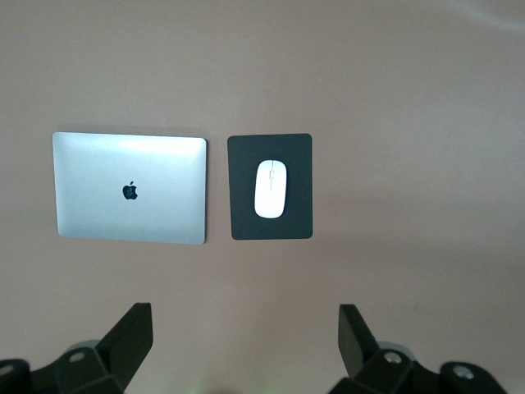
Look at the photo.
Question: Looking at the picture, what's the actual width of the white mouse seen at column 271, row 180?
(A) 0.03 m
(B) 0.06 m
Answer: (B)

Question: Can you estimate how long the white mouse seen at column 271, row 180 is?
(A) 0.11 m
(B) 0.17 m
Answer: (A)

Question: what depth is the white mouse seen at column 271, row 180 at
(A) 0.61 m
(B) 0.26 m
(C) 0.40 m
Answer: (A)

